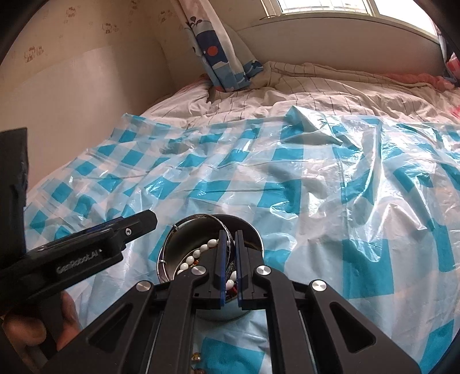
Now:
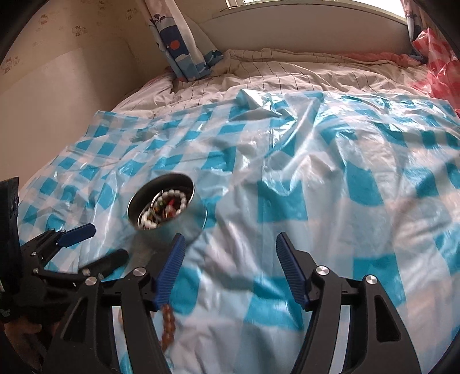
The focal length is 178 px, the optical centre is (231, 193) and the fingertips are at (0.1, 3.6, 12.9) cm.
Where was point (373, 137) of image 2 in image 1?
[445, 184]
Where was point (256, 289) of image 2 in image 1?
out of view
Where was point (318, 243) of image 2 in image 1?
[402, 322]
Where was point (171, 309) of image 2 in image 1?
out of view
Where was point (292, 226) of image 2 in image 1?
[381, 303]
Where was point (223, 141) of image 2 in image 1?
[283, 170]
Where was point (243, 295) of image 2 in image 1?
out of view
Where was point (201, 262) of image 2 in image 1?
[264, 343]
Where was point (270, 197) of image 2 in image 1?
[359, 263]
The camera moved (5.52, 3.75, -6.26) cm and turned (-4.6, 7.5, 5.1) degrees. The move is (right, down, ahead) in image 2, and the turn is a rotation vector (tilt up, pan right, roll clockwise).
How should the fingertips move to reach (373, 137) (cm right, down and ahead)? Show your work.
Same point in image 1: (445, 184)
Lens distortion: too large to triangulate
Estimated depth ≈ 19.4 cm
Right of the camera ≈ 21.7 cm
Down from the camera ≈ -8.5 cm
Offset = (right, down, depth) - fingertips = (21.7, -8.5, 19.4) - (0.1, 3.6, 12.9) = (21.6, -12.1, 6.5) cm
Is that point where the fingertips would close? no
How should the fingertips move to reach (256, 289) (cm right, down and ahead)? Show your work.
Same point in image 1: out of view, so can't triangulate
Estimated depth ≈ 14.4 cm
Right of the camera ≈ 2.3 cm
Down from the camera ≈ 8.8 cm
Offset = (right, down, depth) - fingertips = (2.3, 8.8, 14.4) - (0.1, 3.6, 12.9) = (2.2, 5.2, 1.5) cm
Is that point where the fingertips would close? no
